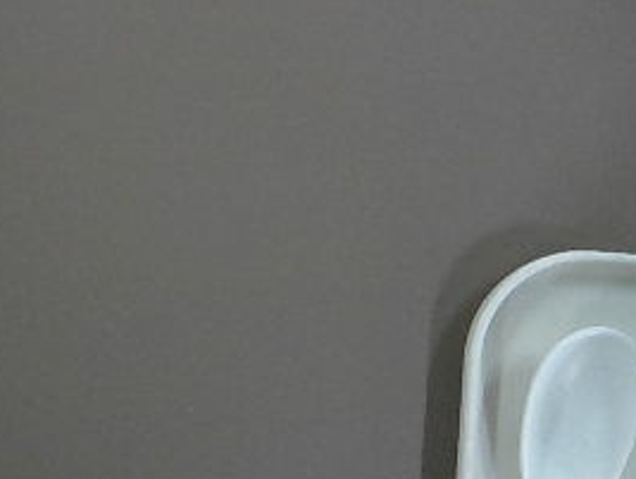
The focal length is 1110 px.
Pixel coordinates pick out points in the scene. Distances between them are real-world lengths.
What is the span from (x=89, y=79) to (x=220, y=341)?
3.33 inches

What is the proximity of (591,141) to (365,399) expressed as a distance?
4.15 inches

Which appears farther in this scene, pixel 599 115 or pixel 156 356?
pixel 599 115

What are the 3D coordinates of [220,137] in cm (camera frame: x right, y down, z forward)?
(-2.8, -3.0, 32.0)

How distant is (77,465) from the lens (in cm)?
31.4

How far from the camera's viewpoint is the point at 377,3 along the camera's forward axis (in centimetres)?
33.0

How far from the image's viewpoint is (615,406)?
33.2cm

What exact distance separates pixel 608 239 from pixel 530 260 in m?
0.03

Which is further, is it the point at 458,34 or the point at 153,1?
the point at 458,34

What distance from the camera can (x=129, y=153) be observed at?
12.36 inches

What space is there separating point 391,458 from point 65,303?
0.11 meters

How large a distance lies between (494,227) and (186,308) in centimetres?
9.6

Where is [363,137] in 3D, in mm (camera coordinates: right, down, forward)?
(13, -31, 330)

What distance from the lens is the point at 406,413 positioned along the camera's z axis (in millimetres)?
336

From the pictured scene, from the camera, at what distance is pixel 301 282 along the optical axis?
0.33m

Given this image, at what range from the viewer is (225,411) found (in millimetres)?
324

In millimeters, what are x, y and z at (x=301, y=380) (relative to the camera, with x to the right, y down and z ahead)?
(-5, 41, 329)

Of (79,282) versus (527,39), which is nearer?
(79,282)

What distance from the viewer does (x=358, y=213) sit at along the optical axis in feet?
1.08

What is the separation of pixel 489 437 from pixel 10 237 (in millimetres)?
152

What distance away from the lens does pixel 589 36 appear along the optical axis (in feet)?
1.14
